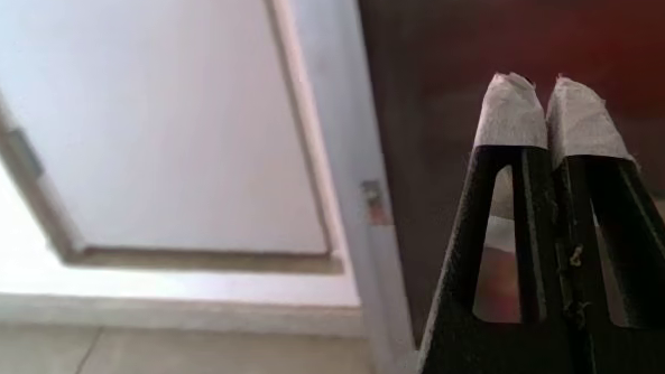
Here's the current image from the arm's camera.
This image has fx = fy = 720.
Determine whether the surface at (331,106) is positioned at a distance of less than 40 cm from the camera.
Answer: no
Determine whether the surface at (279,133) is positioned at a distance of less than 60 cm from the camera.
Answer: no
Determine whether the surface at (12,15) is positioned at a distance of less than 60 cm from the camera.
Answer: no
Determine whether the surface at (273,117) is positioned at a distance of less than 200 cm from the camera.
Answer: yes
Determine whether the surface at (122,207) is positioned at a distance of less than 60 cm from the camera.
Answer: no
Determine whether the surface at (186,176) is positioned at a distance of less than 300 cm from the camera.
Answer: yes
